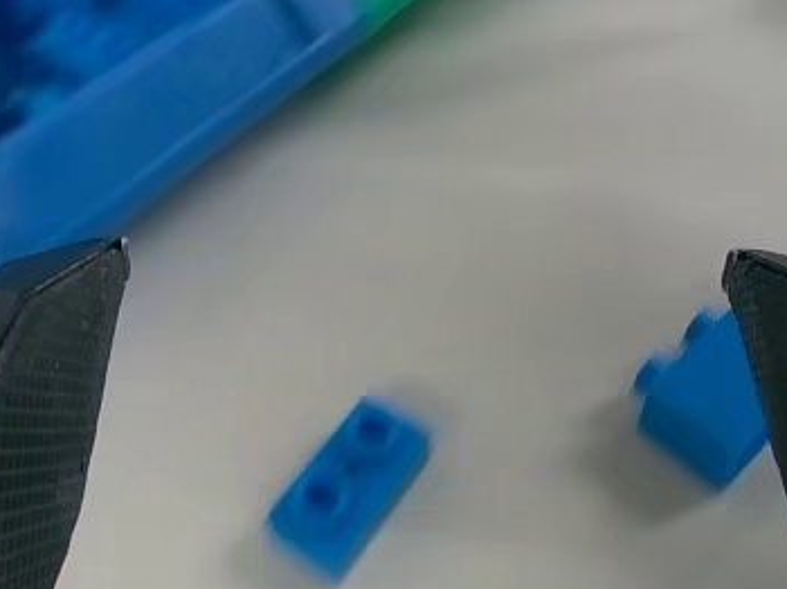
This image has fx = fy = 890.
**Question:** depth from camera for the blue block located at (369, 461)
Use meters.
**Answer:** 0.164 meters

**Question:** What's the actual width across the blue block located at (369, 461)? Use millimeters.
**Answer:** 17 millimeters

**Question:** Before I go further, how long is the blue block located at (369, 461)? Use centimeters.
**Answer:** 3.1 centimeters

